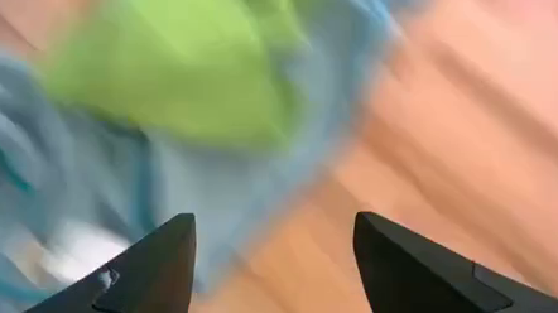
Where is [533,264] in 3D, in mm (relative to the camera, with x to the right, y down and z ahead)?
(165, 70, 278)

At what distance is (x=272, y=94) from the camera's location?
0.265m

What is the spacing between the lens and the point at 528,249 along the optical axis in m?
0.280

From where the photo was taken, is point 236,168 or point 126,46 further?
point 236,168

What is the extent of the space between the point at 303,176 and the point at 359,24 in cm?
10.8

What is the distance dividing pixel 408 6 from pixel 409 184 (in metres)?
0.133

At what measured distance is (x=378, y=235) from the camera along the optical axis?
3.68 inches

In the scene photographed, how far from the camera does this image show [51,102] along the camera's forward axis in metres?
0.276

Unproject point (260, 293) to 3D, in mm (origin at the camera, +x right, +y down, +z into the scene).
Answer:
(-13, 92, 275)

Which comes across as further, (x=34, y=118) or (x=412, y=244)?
(x=34, y=118)

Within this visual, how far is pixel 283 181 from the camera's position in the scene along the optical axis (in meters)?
0.288

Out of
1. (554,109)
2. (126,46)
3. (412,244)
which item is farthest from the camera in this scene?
(554,109)

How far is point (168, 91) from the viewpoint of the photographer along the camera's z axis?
252mm

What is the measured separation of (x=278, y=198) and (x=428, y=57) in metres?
0.150

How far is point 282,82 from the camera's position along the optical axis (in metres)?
0.277

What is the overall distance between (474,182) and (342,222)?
0.306 feet

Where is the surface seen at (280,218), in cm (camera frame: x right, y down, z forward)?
(0.1, 4.3, 28.5)

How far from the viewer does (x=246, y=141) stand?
28.5 centimetres

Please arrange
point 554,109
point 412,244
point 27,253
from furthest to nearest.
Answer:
point 554,109
point 27,253
point 412,244

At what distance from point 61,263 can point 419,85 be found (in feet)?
0.894

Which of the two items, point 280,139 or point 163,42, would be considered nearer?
point 163,42

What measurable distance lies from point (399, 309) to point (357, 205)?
204mm

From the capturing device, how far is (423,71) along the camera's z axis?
0.306 meters
